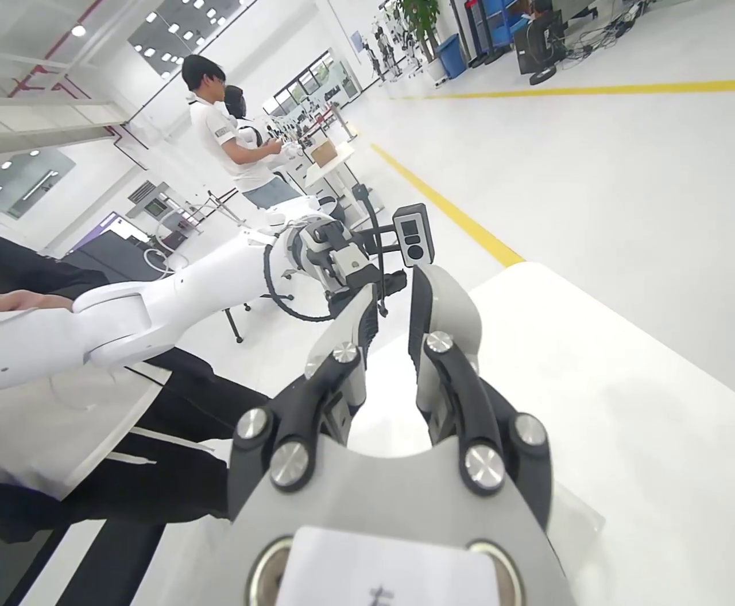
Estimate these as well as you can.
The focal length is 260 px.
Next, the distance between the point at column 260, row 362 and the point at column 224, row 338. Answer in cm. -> 94.9 cm
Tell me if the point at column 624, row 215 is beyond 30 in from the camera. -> yes
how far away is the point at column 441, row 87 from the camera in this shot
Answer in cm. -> 470.6 cm
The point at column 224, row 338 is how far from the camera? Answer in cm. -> 270.2 cm
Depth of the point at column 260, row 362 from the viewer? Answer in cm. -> 206.9 cm
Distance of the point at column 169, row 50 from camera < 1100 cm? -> yes
